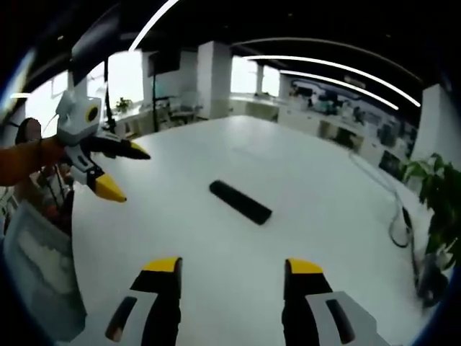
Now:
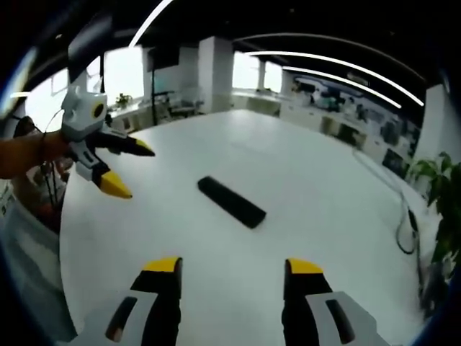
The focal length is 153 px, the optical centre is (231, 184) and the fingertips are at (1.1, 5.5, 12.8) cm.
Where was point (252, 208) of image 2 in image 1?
[258, 207]
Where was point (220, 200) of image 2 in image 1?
[230, 200]
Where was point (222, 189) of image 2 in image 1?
[230, 191]
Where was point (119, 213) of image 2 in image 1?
[124, 215]
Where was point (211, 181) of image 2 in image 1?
[221, 184]
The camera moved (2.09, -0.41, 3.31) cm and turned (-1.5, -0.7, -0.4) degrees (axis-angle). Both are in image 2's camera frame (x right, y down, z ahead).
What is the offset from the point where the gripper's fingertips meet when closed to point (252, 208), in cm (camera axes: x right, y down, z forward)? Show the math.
Same point in image 1: (258, 207)
Lens distortion: small
Without the rotation = (258, 207) rotated by (1.5, 0.7, 0.4) degrees = (260, 203)
Disparity in x = 260 − 252 = 8 px, too small to triangulate
Depth by eye ≈ 26.2 cm
Right of the camera = (x − centre x) × depth / focal length = (252 − 231) × 26.2 / 153 = 3.6 cm
Down from the camera = (y − centre y) × depth / focal length = (208 − 184) × 26.2 / 153 = 4.1 cm
From the fingertips = (right, down, depth) − fingertips = (3.6, 4.1, 26.2) − (1.1, 5.5, 12.8) = (2.5, -1.4, 13.4) cm
Between the fingers? no
